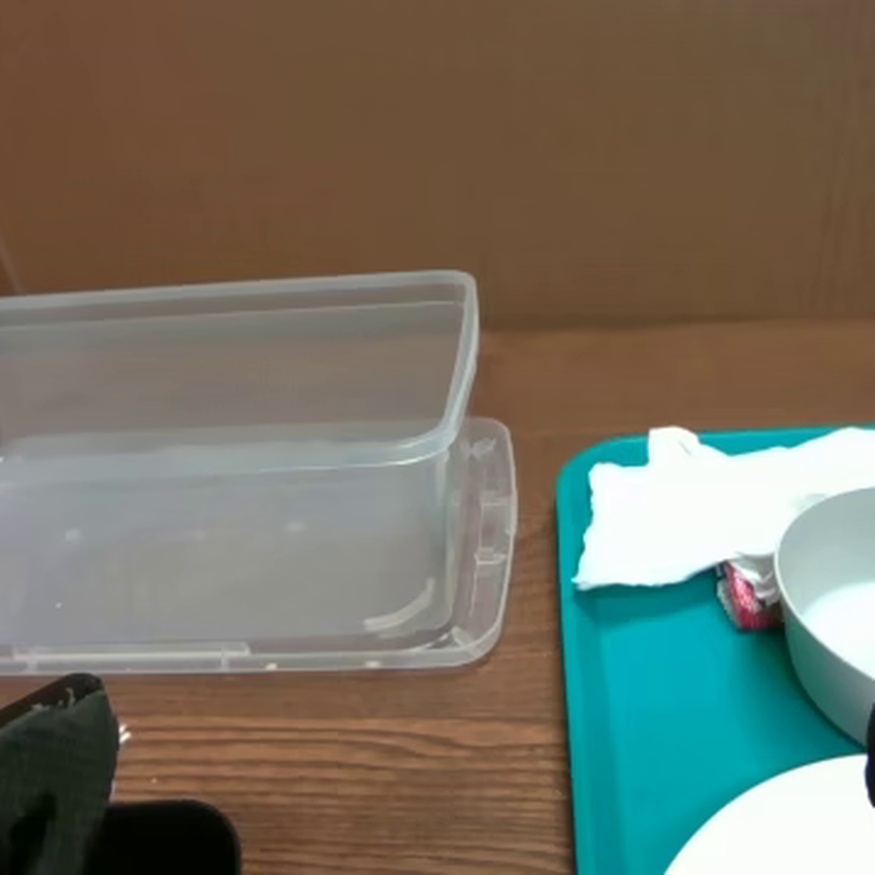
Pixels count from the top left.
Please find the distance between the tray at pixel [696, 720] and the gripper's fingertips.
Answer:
21.7 centimeters
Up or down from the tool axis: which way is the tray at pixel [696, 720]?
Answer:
down
